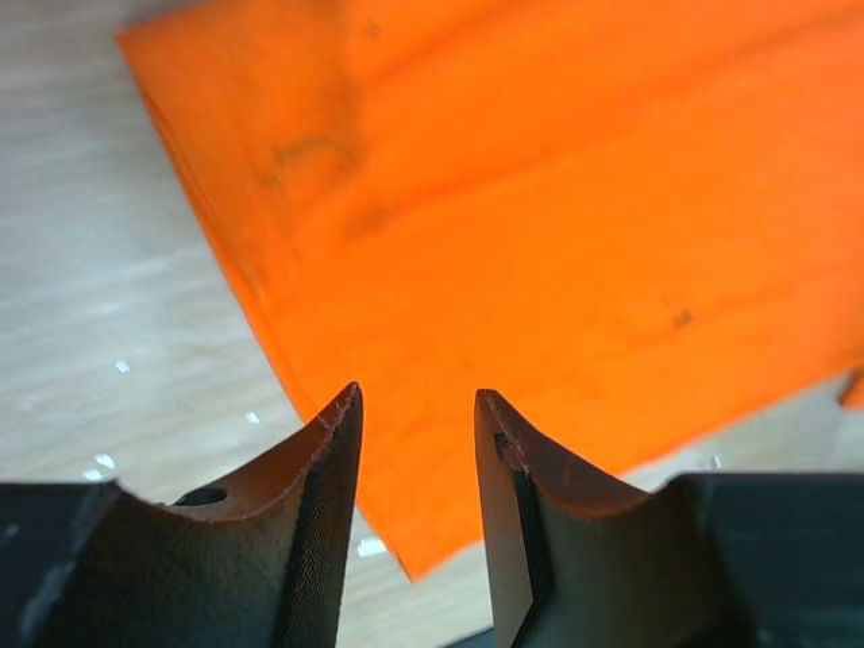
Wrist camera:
**Which side of the cloth at <586, 208> is the small white scrap at <370, 546> on in the image, left or right?**
Left.

**Assuming the small white scrap at <370, 546> stays put, should the cloth at <586, 208> be carried down or up in the picture to reach it?**
Down.

**Looking at this image, if the gripper moves 8.2 cm forward, will the fingertips stop short of the cloth at <586, 208>? (yes/no)**
Yes.

